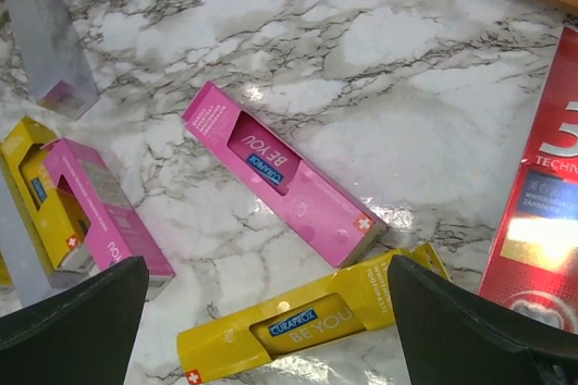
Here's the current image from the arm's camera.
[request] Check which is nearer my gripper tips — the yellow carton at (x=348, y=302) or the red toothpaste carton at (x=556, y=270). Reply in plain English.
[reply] Considering the yellow carton at (x=348, y=302) and the red toothpaste carton at (x=556, y=270), the one nearest the gripper tips turns out to be the yellow carton.
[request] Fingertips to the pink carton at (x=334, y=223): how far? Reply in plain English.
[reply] The pink carton at (x=334, y=223) is located 10.9 cm from the end effector's fingertips.
